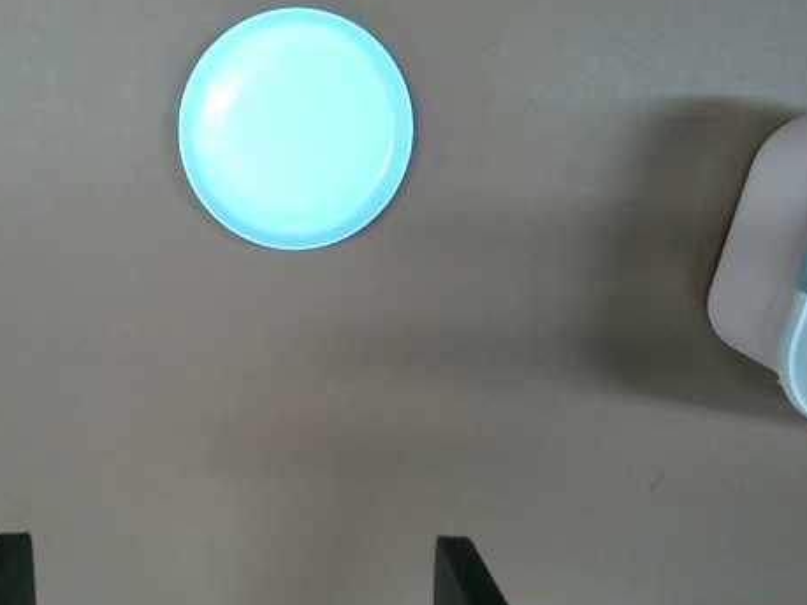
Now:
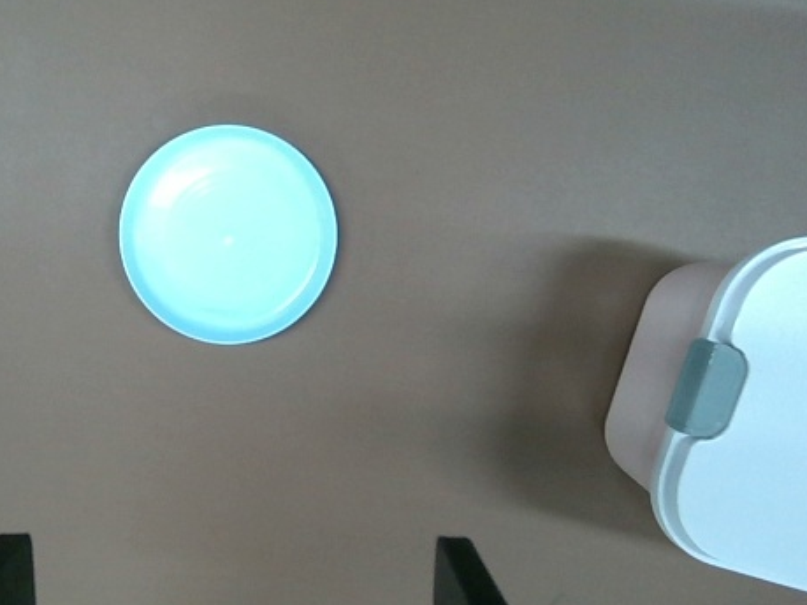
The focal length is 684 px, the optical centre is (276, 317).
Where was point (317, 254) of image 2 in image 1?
[391, 142]
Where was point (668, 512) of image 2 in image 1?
[801, 386]
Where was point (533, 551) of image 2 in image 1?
[632, 436]
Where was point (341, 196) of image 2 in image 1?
[413, 76]
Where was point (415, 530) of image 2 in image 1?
[509, 427]
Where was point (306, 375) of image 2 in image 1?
[387, 274]
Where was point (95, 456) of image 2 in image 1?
[176, 377]
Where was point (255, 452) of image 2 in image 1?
[340, 359]
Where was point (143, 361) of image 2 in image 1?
[215, 275]
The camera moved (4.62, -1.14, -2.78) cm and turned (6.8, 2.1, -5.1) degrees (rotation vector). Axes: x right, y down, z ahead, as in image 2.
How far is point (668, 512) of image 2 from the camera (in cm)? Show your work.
Match in image 1: (801, 386)
Lens distortion: small
Without the rotation = (801, 386) rotated by (-6.8, -2.1, 5.1) degrees = (762, 512)
Disparity in x = 762 - 668 = 94 px
Pixels from centre = 762 - 276 = 486 px
Depth = (focal length * move right - pixels from centre * move ahead) / disparity = (684 * 4.62 - 486 * (-2.78)) / 94 = (3160.08 - (-1351.08)) / 94 = 4511.16 / 94 = 48.0 cm
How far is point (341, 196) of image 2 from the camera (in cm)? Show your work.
Match in image 1: (413, 76)
Lens distortion: small
Without the rotation = (413, 76) rotated by (-6.8, -2.1, 5.1) degrees = (400, 177)
Disparity in x = 400 - 341 = 59 px
Pixels from centre = 400 - 276 = 124 px
Depth = (focal length * move right - pixels from centre * move ahead) / disparity = (684 * 4.62 - 124 * (-2.78)) / 59 = (3160.08 - (-344.72)) / 59 = 3504.8 / 59 = 59.4 cm
